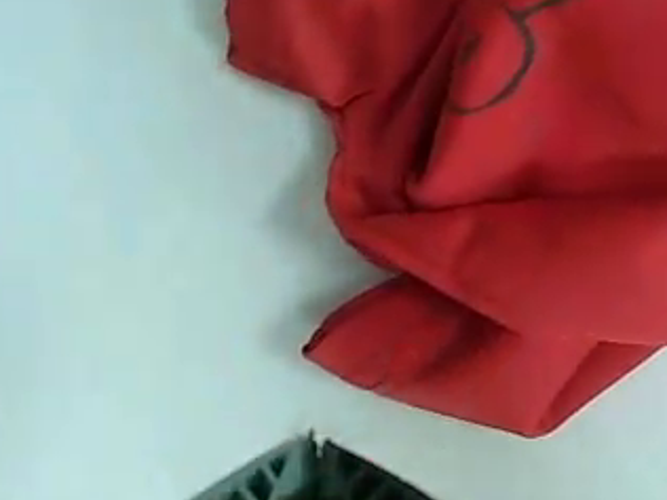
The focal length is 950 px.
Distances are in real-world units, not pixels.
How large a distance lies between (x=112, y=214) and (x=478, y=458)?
0.123 metres

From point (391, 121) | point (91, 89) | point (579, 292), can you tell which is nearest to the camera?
point (579, 292)

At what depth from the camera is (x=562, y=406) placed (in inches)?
9.25

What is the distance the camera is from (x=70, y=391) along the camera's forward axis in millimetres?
278

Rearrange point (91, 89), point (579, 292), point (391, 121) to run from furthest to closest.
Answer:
1. point (91, 89)
2. point (391, 121)
3. point (579, 292)

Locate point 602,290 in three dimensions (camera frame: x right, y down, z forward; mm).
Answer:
(59, 9, 206)

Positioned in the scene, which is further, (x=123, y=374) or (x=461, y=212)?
(x=123, y=374)

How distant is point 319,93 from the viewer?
0.248 m

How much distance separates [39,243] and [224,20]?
83 millimetres

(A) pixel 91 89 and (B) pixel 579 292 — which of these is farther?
(A) pixel 91 89

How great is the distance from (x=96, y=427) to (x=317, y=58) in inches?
4.86

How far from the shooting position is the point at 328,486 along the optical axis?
0.399ft

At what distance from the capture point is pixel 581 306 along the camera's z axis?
0.684 ft

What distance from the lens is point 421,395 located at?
0.778ft

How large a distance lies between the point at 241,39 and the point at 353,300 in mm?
75

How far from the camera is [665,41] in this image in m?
0.193

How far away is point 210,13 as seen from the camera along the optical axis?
264 millimetres

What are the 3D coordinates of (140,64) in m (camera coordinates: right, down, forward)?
(-0.053, -0.051, 0.269)

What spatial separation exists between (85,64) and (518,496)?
0.169 m

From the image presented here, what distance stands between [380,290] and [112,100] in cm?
9.4

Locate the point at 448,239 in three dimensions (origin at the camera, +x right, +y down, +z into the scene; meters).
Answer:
(0.027, -0.002, 0.219)

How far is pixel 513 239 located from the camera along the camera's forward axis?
0.702ft
